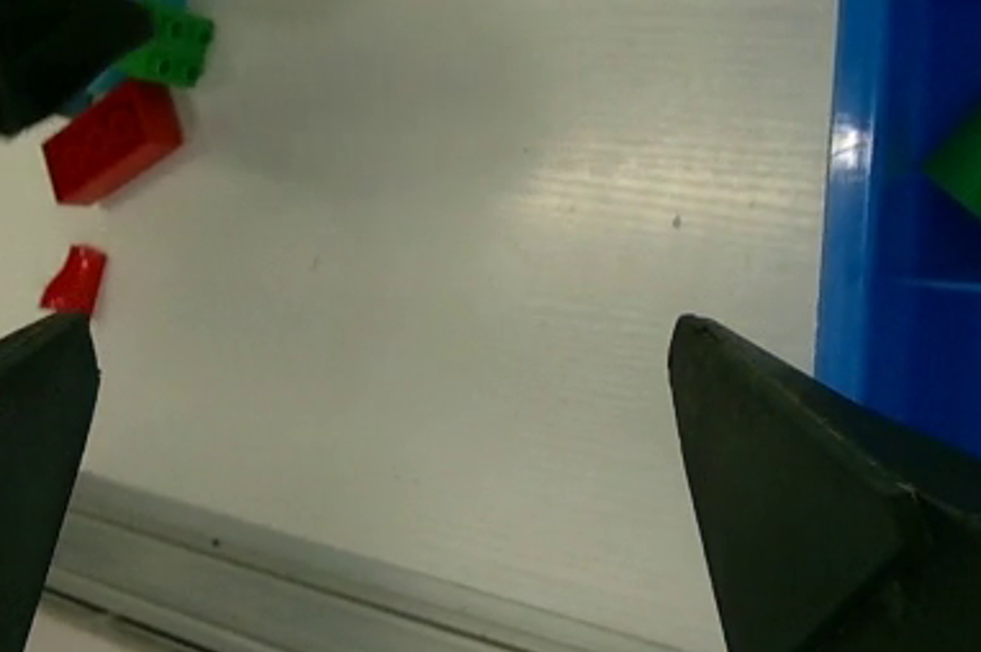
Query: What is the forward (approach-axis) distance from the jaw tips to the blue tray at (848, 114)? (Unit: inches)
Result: 3.0 in
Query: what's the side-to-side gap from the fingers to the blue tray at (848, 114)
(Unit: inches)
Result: right by 3.9 in
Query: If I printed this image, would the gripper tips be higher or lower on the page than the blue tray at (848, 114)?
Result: lower
